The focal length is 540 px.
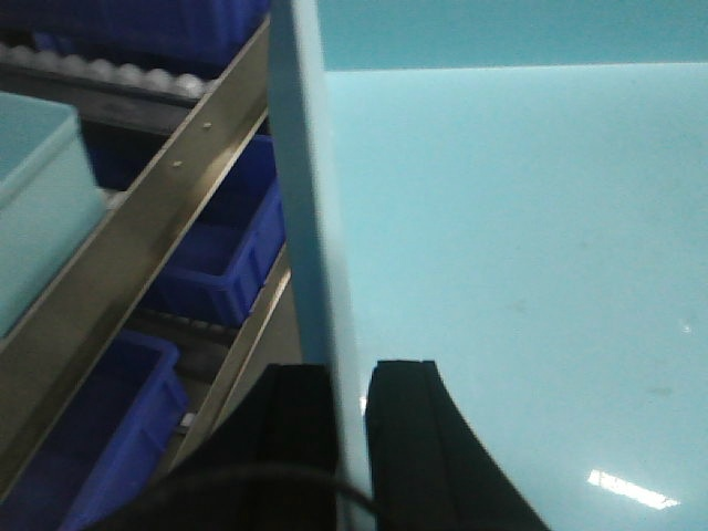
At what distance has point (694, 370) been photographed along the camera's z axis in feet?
0.636

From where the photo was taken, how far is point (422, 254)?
0.202 meters

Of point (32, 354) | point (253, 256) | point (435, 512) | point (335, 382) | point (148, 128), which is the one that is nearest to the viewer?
point (435, 512)

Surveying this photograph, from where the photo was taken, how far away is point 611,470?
17.3 cm

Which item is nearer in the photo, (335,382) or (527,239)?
(335,382)

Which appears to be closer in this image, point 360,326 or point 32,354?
point 360,326

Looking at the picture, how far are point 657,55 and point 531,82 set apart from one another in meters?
0.062

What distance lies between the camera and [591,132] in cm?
22.5

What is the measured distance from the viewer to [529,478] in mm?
169

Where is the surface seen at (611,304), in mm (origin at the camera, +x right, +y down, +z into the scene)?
(99, 23, 201)

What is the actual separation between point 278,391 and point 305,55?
78 mm

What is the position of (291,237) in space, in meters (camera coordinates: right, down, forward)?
(-0.015, -0.001, 0.170)

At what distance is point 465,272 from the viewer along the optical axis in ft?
0.658

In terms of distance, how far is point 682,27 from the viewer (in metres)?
0.236

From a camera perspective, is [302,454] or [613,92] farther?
[613,92]

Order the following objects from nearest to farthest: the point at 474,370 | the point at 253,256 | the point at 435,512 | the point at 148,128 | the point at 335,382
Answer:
the point at 435,512 < the point at 335,382 < the point at 474,370 < the point at 148,128 < the point at 253,256

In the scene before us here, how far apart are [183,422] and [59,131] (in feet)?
2.007

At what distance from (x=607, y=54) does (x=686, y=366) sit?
133 mm

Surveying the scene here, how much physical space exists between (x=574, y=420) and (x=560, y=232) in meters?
0.070

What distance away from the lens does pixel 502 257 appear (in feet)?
0.671

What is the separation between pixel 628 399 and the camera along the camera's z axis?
0.606 ft

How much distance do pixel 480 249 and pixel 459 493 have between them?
0.142 m

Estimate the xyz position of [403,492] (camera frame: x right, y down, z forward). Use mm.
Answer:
(8, 33, 72)
